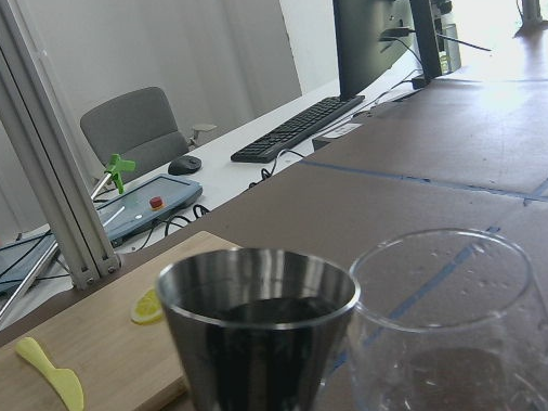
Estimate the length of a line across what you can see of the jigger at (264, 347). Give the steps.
Real size ≈ 5.5 cm
Opposite edges: (174, 347), (339, 347)
Size in pixels = 339 − 174 = 165 px
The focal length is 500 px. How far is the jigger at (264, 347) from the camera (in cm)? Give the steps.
Depth = focal length × real size ÷ size in pixels = 500 × 5.5 ÷ 165 = 16.7 cm
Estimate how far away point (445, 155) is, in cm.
74.2
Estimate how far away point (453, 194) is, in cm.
63.0
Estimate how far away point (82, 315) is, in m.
0.614
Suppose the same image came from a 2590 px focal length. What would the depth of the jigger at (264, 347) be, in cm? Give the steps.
Depth = focal length × real size ÷ size in pixels = 2590 × 5.5 ÷ 165 = 86.3 cm
